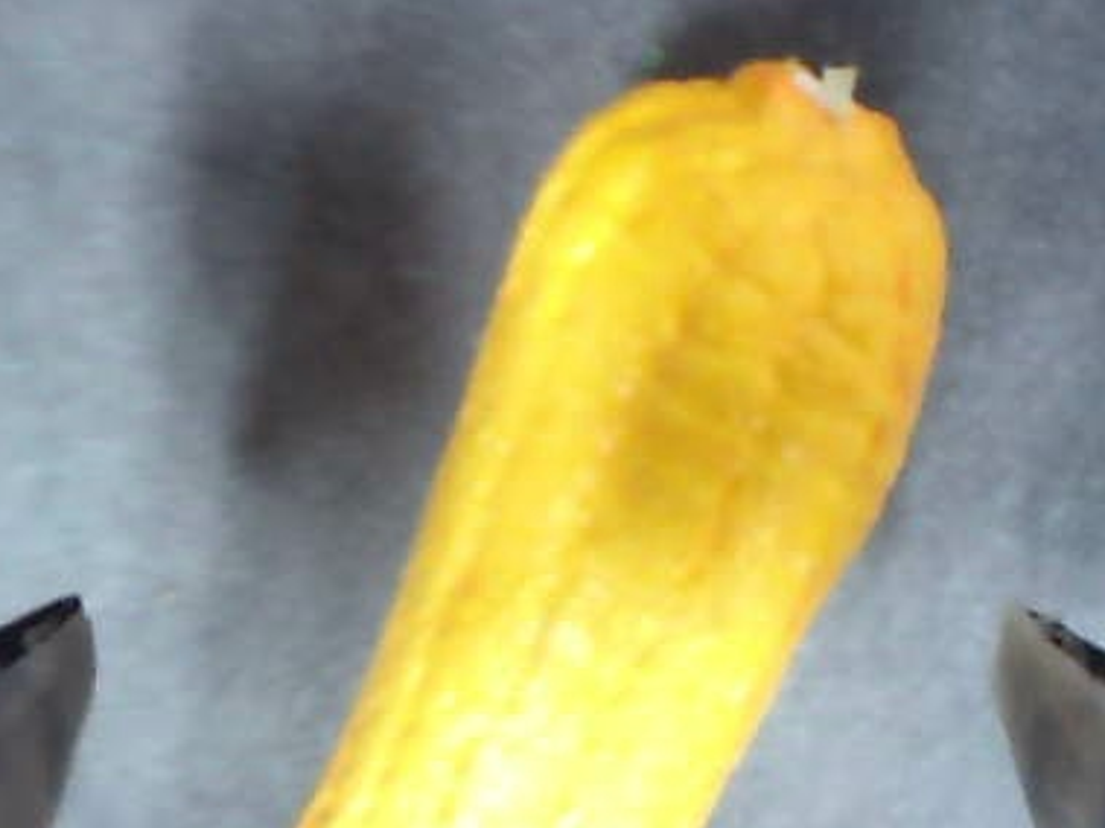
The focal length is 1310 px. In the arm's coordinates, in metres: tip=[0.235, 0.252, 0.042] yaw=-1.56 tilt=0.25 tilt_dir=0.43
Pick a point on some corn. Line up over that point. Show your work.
Corn: at (607, 651)
Where the gripper would land: (581, 699)
Error right in the image ≈ 0.003 m
Error up in the image ≈ 0.007 m
Image right, in the arm's axes = (cos(yaw), sin(yaw)) = (cos(-1.56), sin(-1.56)) = (0.011, -1.000)
Image up, in the arm's axes = (-sin(yaw), cos(yaw)) = (1.000, 0.011)
Move = error right * image right + error up * image up = 0.003 * (0.011, -1.000) + 0.007 * (1.000, 0.011) = (0.007, -0.003) m
New position = tip + move = (0.235, 0.252) + (0.007, -0.003) = (0.242, 0.249) m
Length of the move = sqrt(0.007^2 + (-0.003)^2) = 0.008 m
Lined up before moving (within 0.02 m)? 0.008 < 0.02, so yes
